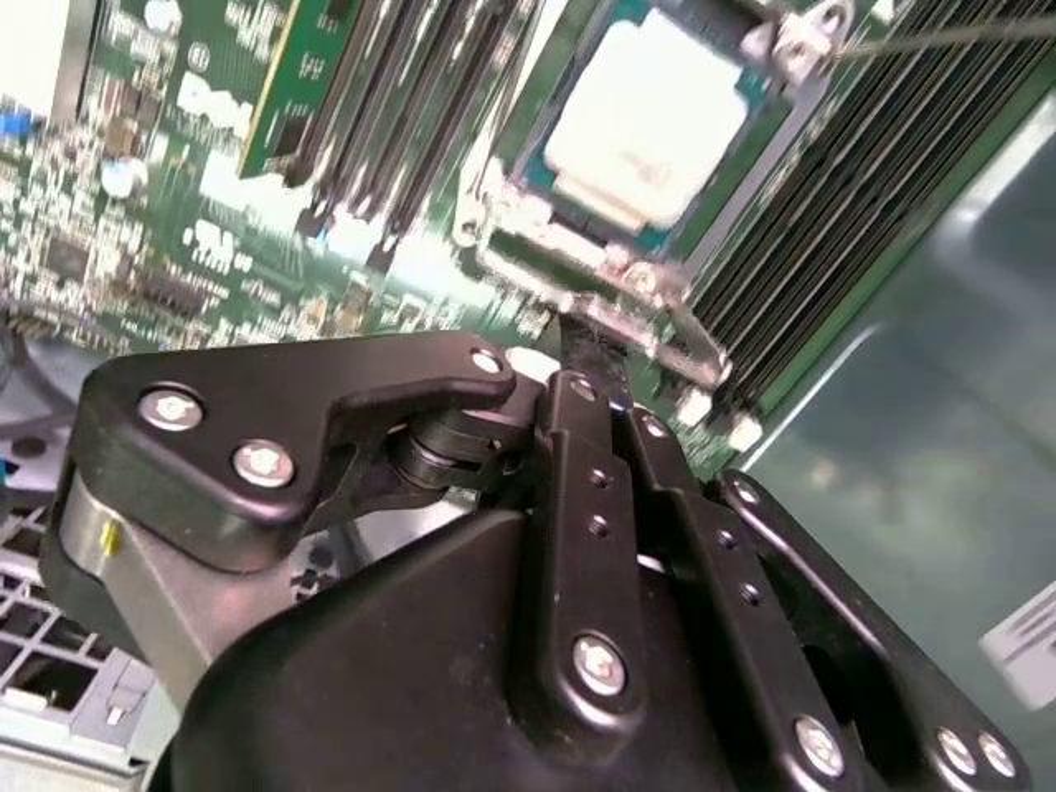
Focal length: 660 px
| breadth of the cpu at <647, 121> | 4 cm |
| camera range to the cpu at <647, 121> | 17 cm |
